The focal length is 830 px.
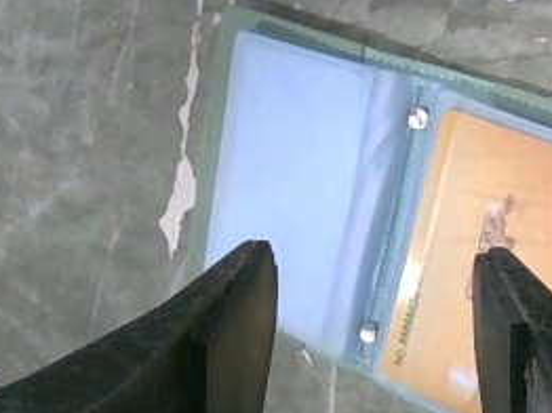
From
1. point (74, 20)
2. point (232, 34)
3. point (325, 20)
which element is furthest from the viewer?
point (74, 20)

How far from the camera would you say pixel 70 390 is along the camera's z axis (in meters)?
0.089

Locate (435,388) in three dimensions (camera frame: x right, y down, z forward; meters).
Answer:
(0.048, 0.055, 0.249)

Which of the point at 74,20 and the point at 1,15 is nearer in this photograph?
the point at 74,20

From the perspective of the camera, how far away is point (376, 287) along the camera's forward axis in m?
0.256

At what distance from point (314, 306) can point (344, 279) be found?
0.056 ft

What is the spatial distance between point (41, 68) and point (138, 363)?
11.32 inches

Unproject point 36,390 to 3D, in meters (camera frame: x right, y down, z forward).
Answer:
(-0.024, 0.019, 0.090)

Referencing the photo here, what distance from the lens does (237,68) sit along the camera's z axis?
26.8cm

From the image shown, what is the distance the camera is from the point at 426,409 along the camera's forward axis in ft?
0.846

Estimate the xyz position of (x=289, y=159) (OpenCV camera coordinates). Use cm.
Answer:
(0.5, -1.5, 26.6)

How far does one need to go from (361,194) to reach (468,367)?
0.199 feet

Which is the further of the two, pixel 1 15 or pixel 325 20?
pixel 1 15

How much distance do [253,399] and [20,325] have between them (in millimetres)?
276

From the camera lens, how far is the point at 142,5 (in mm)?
316

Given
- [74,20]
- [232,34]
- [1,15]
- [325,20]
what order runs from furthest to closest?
[1,15], [74,20], [232,34], [325,20]

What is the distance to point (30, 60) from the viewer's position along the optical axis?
0.366 meters

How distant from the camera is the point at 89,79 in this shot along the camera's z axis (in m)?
0.343

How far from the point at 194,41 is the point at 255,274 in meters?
0.171

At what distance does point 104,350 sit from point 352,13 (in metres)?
0.178

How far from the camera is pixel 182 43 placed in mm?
306

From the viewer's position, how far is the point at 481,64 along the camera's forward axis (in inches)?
9.05
